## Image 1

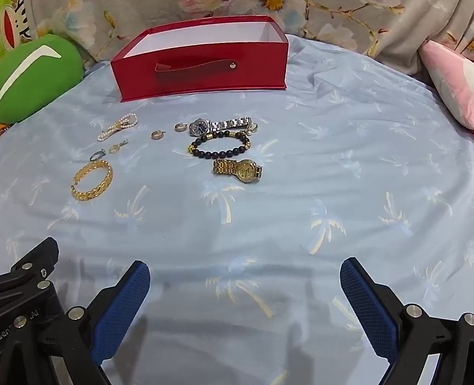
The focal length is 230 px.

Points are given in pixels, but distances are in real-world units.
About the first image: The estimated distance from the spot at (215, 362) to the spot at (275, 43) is 42.2 cm.
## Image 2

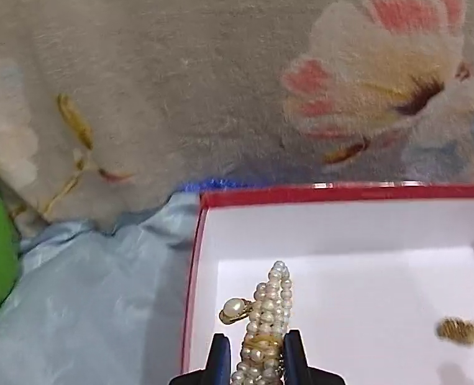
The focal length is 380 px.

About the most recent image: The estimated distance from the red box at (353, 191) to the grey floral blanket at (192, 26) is 20.9 cm.
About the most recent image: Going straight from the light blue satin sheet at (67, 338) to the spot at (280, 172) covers 28.7 cm.
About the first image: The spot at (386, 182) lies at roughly 23.8 cm from the camera.
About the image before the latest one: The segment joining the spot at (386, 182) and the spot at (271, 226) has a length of 15.6 cm.
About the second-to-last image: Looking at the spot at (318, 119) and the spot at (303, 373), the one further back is the spot at (318, 119).
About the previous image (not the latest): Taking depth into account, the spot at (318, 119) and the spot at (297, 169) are 13.1 cm apart.
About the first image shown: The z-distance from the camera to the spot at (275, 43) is 33.3 cm.
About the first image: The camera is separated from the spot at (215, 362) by 12.4 cm.
